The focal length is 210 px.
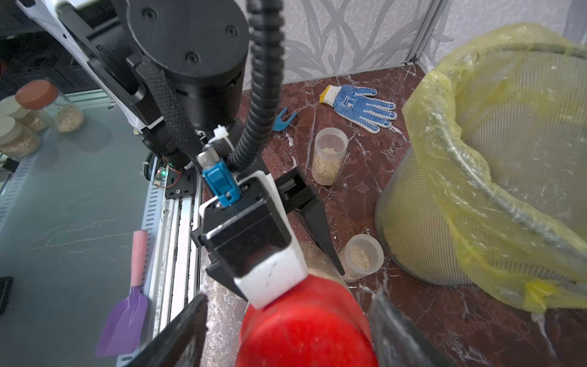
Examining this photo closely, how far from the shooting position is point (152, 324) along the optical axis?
384 mm

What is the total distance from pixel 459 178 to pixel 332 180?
0.295 m

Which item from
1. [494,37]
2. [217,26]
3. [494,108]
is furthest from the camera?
[494,108]

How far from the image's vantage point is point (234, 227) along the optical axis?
3.13 inches

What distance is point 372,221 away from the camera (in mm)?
456

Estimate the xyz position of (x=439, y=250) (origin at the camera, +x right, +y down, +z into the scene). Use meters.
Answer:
(0.207, 0.083, 0.279)

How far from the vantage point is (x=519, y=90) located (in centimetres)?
29.0

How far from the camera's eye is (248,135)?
8.1 cm

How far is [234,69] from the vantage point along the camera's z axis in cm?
11.0

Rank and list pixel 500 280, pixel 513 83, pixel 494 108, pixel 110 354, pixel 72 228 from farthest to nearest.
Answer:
pixel 72 228 → pixel 110 354 → pixel 494 108 → pixel 513 83 → pixel 500 280

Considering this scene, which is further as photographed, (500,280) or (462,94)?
(462,94)

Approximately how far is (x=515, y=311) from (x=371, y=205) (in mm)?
291

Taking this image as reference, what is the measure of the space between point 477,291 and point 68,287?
2.629 feet

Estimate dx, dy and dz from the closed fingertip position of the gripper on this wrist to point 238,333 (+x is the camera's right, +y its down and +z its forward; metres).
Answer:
(-0.087, 0.200, 0.278)

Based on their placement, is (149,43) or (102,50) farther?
(102,50)

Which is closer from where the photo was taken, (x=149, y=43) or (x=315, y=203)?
(x=149, y=43)

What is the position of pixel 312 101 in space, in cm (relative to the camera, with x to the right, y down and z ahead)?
(7.9, -23.7, 62.9)

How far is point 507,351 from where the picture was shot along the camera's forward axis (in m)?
0.345

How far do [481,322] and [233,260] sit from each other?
1.651 ft

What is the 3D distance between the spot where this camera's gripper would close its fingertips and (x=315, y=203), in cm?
8.4

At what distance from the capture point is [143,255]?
16.64 inches

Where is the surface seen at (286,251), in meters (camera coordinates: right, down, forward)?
(0.000, 0.027, 0.089)

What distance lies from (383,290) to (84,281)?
0.599 m

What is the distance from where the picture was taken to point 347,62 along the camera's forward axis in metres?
0.730

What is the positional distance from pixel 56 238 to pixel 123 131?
29.8 centimetres

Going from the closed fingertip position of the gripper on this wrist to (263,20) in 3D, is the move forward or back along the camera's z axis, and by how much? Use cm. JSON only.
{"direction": "back", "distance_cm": 3.8}

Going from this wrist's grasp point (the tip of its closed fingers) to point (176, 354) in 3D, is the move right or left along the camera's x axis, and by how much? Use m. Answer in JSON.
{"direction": "left", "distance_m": 0.036}
